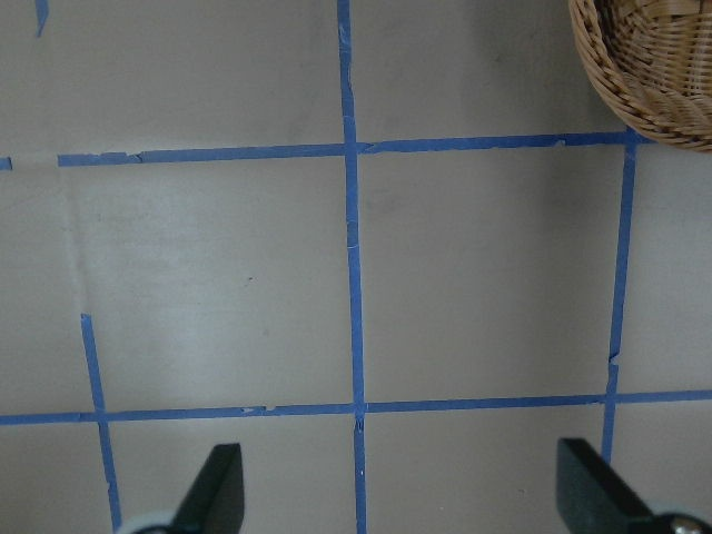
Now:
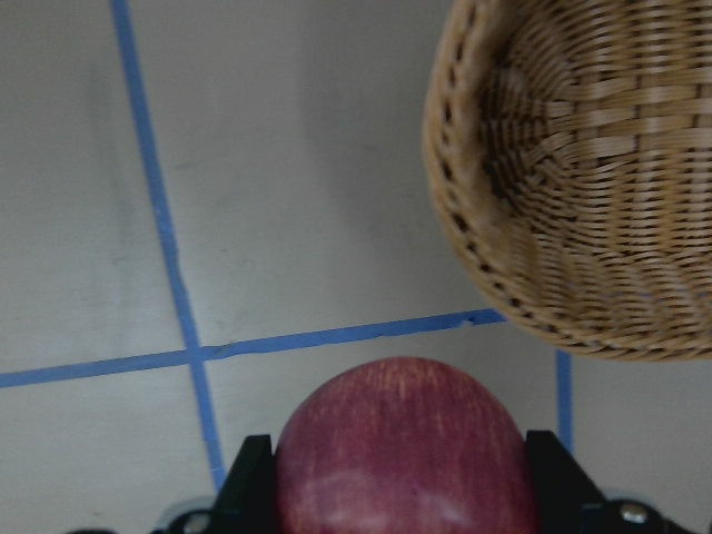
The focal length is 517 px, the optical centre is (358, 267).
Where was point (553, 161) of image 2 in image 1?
[641, 16]
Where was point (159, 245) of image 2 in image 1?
[338, 55]
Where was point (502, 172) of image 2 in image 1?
[603, 21]
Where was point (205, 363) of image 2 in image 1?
[357, 156]
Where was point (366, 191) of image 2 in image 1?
[500, 28]
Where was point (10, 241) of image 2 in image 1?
[224, 40]
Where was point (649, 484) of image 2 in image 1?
[681, 293]
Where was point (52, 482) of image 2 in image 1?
[217, 248]
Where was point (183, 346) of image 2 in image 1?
[342, 140]
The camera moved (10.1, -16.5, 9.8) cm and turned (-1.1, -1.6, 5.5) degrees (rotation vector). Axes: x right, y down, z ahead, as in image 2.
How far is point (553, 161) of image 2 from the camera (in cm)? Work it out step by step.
In image 1: (641, 16)
Lens distortion: small
Corrected for the turn = (641, 16) rotated by (1.1, 1.6, -5.5) degrees = (636, -28)
Shift in y = -28 - 161 = -189 px
Pixels from centre = -28 - 267 = -295 px
Depth = (focal length × move down - pixels from centre × move ahead) / shift = (517 × (-16.5) - (-295) × 9.8) / (-189) = (-8530.5 - (-2891)) / (-189) = -5639.5 / (-189) = 29.8 cm
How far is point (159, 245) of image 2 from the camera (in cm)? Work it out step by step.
In image 1: (338, 55)
Lens distortion: small
Corrected for the turn = (338, 55) rotated by (1.1, 1.6, -5.5) degrees = (331, 46)
Shift in y = 46 - 245 = -199 px
Pixels from centre = 46 - 267 = -221 px
Depth = (focal length × move down - pixels from centre × move ahead) / shift = (517 × (-16.5) - (-221) × 9.8) / (-199) = (-8530.5 - (-2165.8)) / (-199) = -6364.7 / (-199) = 32.0 cm
